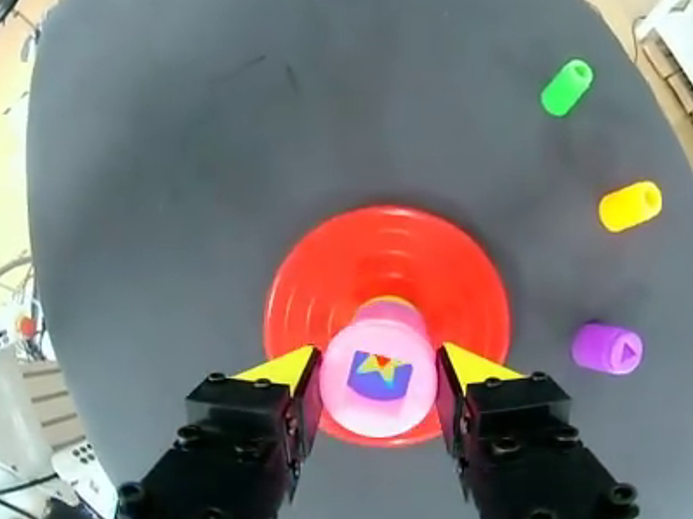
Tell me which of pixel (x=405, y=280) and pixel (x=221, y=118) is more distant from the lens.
pixel (x=221, y=118)

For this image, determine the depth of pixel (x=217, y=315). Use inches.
10.9 inches

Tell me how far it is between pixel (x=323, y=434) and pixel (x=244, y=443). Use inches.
8.2 inches

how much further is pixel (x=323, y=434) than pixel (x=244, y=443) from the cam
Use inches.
7.3 inches

